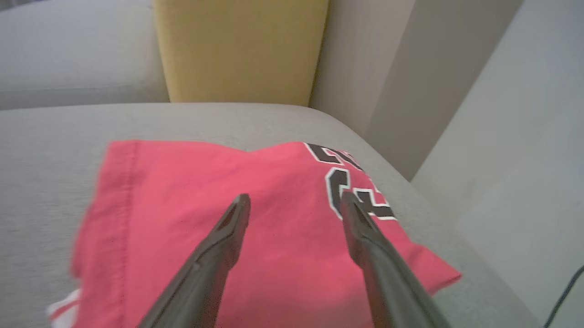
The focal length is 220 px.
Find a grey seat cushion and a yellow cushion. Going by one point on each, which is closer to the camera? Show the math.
Grey seat cushion: at (55, 138), depth ~ 20.4 cm
Yellow cushion: at (240, 44), depth ~ 39.3 cm
Depths: 20.4 < 39.3
Closer to the camera: grey seat cushion
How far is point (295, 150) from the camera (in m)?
0.17
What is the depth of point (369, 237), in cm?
7.9
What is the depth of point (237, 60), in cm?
40.9
